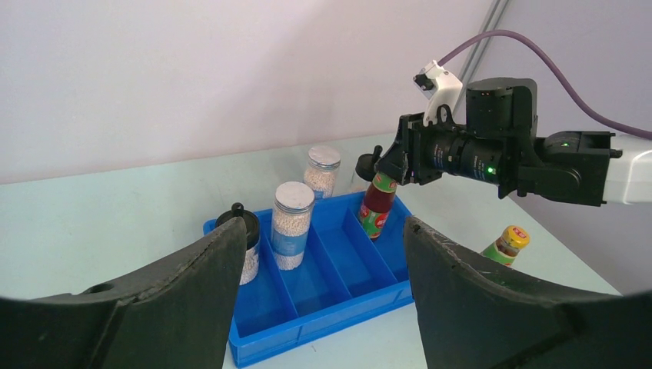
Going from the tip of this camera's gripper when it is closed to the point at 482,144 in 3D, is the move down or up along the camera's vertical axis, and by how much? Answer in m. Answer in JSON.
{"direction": "up", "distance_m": 0.066}

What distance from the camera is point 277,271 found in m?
0.492

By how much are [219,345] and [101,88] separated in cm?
60.7

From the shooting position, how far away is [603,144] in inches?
12.93

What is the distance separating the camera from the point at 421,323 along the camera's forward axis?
0.121m

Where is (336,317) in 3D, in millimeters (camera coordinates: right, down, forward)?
(12, 180, 450)

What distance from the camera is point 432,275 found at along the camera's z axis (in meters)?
0.109

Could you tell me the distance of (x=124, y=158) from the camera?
0.653 m

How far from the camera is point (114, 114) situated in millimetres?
592

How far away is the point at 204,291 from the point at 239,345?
32.4 centimetres

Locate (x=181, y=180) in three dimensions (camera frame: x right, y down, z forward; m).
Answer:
(-0.296, -0.011, 0.665)

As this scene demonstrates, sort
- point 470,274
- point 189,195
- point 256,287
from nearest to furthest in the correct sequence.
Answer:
point 470,274 → point 256,287 → point 189,195

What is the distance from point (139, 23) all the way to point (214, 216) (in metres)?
0.340

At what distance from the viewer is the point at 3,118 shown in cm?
52.2

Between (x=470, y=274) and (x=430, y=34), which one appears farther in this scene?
(x=430, y=34)

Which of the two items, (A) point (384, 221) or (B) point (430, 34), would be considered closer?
(A) point (384, 221)

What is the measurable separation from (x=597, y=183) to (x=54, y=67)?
0.735 metres

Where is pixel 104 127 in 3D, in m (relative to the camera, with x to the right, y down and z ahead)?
(-0.408, -0.107, 0.599)

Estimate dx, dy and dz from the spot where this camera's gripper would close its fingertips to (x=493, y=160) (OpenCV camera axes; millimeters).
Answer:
(190, -47, 224)

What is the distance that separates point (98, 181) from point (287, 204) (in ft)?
1.370

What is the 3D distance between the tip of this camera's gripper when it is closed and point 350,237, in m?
0.478

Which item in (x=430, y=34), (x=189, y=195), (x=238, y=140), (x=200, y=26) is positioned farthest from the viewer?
(x=430, y=34)

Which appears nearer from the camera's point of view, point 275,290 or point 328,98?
point 275,290

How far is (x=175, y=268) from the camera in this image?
0.285ft

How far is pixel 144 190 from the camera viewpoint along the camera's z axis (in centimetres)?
62.8

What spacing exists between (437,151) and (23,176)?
2.331ft

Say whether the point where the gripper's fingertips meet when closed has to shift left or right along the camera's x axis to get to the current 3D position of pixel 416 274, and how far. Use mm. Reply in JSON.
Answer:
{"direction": "right", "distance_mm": 36}
